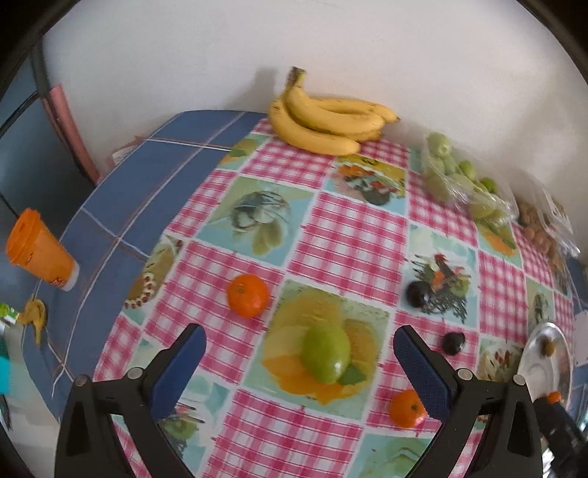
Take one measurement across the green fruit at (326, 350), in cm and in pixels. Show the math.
Physical size ≈ 4.3 cm
Endpoints: (300, 356), (351, 346)
Size in the image = √((351 - 300)² + (356 - 346)²) = 52 px
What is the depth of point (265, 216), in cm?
27.3
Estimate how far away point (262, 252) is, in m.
0.249
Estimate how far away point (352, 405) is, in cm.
17.3
